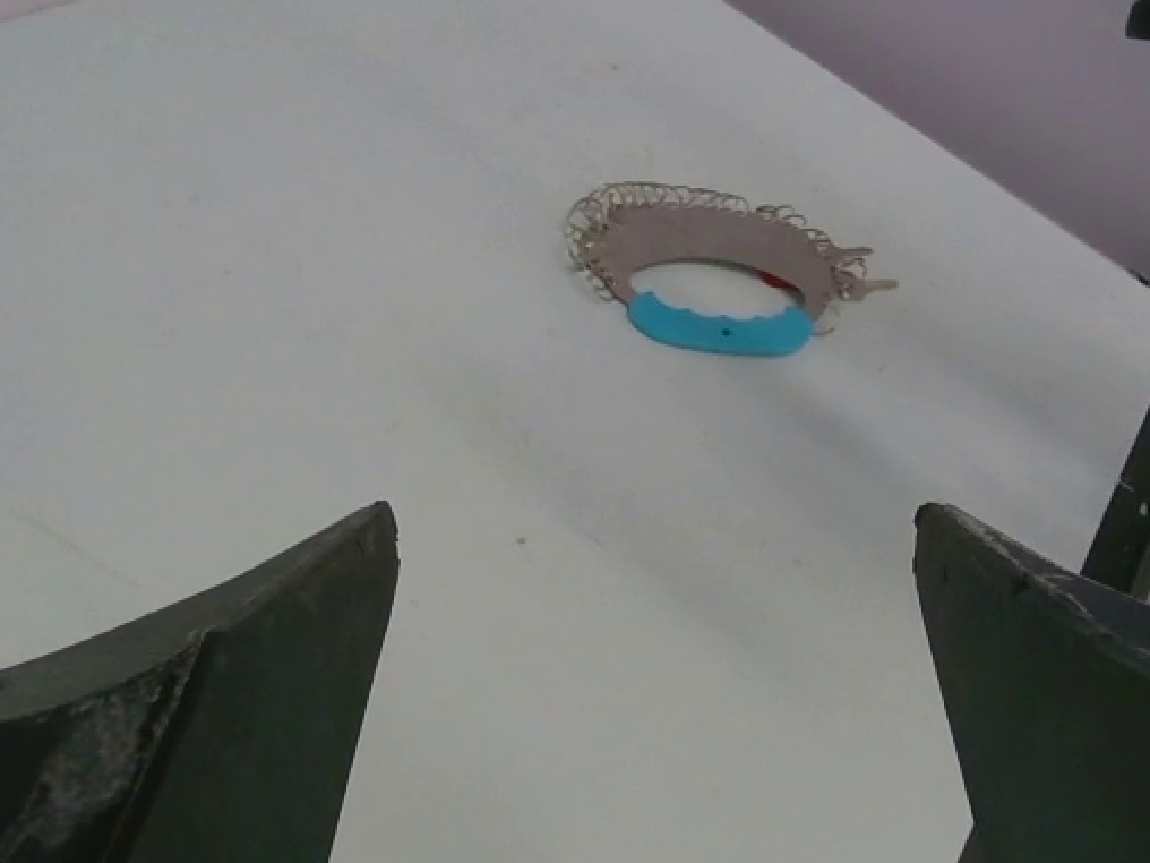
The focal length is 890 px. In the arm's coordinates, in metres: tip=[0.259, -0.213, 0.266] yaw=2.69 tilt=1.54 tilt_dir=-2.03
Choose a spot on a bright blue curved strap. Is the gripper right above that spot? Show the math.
Bright blue curved strap: at (768, 336)
Spot straight below the gripper: (488, 852)
Offset right in the picture ~ 0.137 m
Offset up in the picture ~ 0.302 m
Picture right, in the arm's axes = (cos(yaw), sin(yaw)) = (cos(2.69), sin(2.69)) = (-0.900, 0.436)
Picture up, in the arm's axes = (-sin(yaw), cos(yaw)) = (-0.436, -0.900)
Move = offset right * picture right + offset up * picture up = 0.137 * (-0.900, 0.436) + 0.302 * (-0.436, -0.900) = (-0.255, -0.212) m
Goal = tip + move = (0.259, -0.213) + (-0.255, -0.212) = (0.004, -0.425) m
Length of the move = sqrt((-0.255)**2 + (-0.212)**2) = 0.332 m
Lined up (within 0.02 m)? 0.332 >= 0.02, so no
